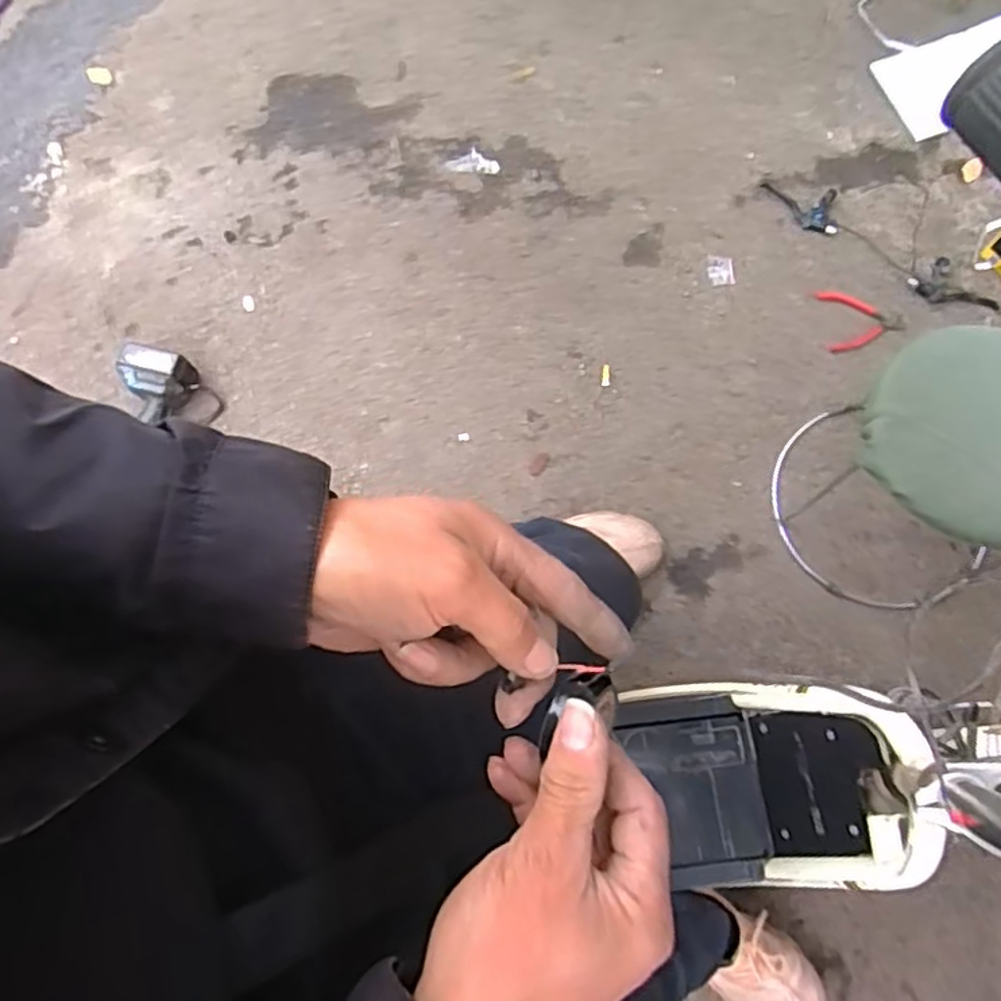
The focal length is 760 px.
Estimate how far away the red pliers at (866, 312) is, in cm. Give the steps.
Opposite edges: (813, 295), (901, 326)
Physical size across the view ≈ 16.9 cm
Size in the image = sqrt((901 - 813)^2 + (326 - 295)^2) = 93 px
Distance = focal length * physical size / size in the image = 760 * 16.9 / 93 = 138.1 cm
